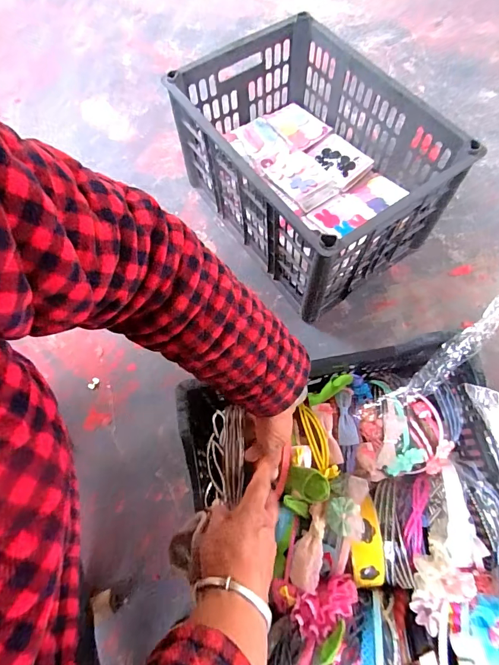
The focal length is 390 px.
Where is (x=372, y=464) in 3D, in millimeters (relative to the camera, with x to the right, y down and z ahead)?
(171, 181, 556)

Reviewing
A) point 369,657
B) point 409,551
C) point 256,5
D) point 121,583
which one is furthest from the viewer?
point 256,5

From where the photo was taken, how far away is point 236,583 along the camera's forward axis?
1.033 ft

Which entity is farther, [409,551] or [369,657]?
[409,551]

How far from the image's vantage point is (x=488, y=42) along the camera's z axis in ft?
3.466

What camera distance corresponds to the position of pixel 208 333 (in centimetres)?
34.1

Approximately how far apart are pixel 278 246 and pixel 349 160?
272mm

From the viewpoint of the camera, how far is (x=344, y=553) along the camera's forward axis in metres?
0.510

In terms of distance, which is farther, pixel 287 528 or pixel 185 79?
pixel 185 79

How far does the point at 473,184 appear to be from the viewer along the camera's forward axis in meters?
0.897

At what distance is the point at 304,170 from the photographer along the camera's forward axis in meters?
0.771

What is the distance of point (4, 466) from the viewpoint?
0.171m

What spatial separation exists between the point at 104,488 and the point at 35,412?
596 millimetres

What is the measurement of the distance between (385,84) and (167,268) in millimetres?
618

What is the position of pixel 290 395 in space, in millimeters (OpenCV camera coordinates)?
(44, 63, 414)

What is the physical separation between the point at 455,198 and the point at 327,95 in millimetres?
382

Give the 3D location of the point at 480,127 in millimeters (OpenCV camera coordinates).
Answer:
(610, -544, 972)

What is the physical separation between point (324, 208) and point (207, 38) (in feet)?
2.640

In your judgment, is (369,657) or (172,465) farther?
(172,465)

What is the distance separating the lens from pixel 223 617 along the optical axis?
0.297 metres

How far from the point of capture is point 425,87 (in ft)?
3.298

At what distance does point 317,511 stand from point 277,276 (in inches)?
17.49

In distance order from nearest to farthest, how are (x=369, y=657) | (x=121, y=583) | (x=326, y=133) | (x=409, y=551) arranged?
(x=369, y=657), (x=409, y=551), (x=121, y=583), (x=326, y=133)
